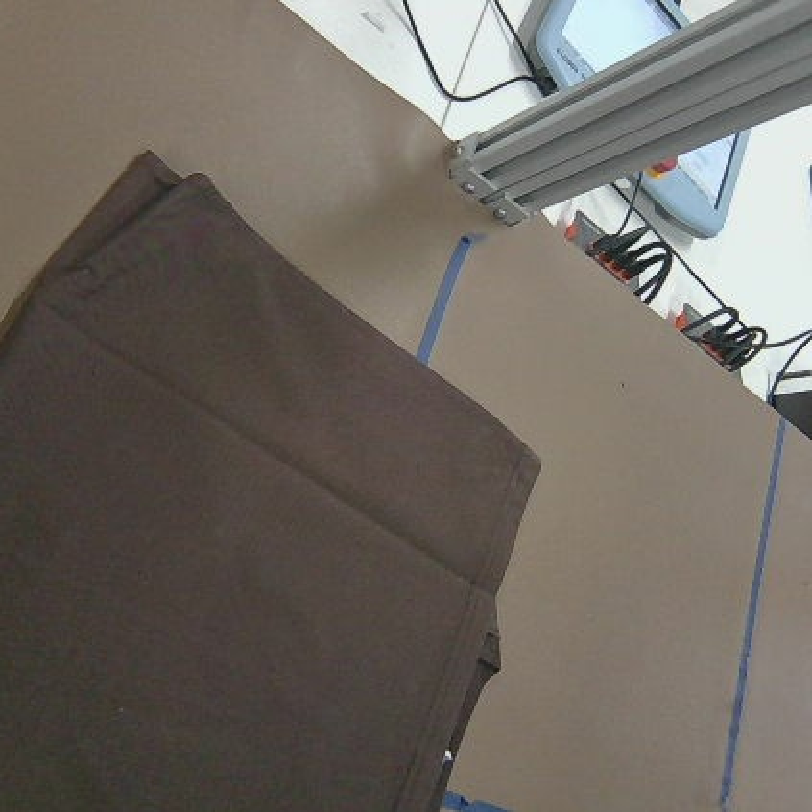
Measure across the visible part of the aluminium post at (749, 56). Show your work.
Real span ≈ 6.3 cm
Edge pixels: (729, 6), (773, 117)
Span in pixels = sqrt((773 - 729)^2 + (117 - 6)^2) = 119 px
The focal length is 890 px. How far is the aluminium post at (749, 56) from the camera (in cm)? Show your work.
Depth = focal length * real span / span in pixels = 890 * 6.3 / 119 = 47.1 cm
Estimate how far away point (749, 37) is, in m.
0.450
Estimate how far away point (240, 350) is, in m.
0.504
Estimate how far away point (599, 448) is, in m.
0.679
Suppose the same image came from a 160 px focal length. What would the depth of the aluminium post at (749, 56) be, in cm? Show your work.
Depth = focal length * real span / span in pixels = 160 * 6.3 / 119 = 8.5 cm
